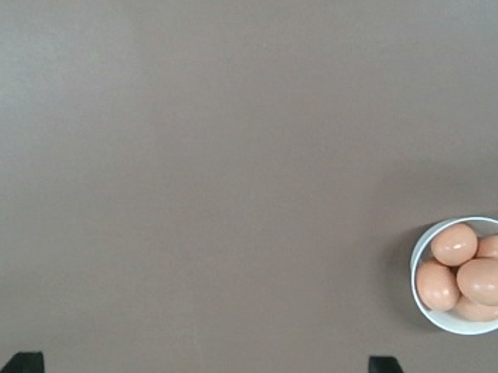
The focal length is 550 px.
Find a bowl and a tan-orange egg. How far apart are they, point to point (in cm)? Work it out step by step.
Bowl: pixel (485, 226), depth ~ 54.0 cm
Tan-orange egg: pixel (485, 280), depth ~ 50.1 cm
Difference across the image ~ 4.8 cm
Depth difference = 54.0 - 50.1 = 3.9 cm
Straight-line distance = sqrt(difference across the image**2 + depth difference**2) = sqrt(4.8**2 + 3.9**2) = 6.2 cm
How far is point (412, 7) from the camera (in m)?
0.532
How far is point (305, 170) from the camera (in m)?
0.558
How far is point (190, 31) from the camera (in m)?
0.540
